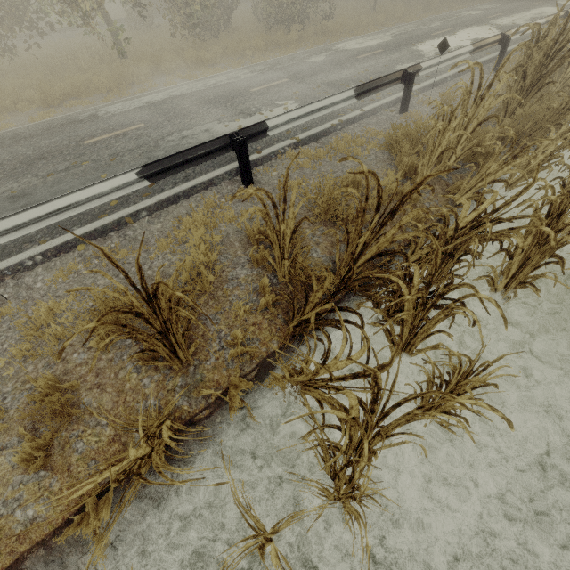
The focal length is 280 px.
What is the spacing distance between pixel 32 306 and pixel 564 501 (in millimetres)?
6154

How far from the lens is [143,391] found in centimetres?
300

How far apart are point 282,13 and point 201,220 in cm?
1776

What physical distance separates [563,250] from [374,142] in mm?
3998

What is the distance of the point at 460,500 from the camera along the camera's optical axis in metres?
2.62

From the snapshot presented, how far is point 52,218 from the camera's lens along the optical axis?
4.06 m

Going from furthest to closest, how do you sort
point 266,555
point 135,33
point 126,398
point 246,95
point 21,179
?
1. point 135,33
2. point 246,95
3. point 21,179
4. point 126,398
5. point 266,555

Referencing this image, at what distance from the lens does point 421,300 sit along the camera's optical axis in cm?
247

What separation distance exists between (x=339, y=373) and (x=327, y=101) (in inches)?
219

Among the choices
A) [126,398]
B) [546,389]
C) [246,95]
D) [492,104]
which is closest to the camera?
[126,398]

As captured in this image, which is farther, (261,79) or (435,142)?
(261,79)

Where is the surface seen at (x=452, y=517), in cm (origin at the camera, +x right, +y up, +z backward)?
(150, -208, -254)

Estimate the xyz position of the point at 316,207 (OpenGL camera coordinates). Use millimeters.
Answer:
(510, 1258, -4602)

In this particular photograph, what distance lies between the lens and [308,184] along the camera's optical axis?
5.50m

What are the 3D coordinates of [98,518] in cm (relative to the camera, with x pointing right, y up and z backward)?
(-151, -189, -231)

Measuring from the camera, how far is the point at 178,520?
2600 millimetres

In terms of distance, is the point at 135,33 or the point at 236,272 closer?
the point at 236,272

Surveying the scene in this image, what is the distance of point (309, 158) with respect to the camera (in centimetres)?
606

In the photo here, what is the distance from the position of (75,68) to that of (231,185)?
15.4 meters

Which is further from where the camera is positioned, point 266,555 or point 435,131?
point 435,131

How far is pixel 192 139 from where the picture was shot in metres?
6.77

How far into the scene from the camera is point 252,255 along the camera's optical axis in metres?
3.91

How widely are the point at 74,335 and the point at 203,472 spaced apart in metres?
1.95
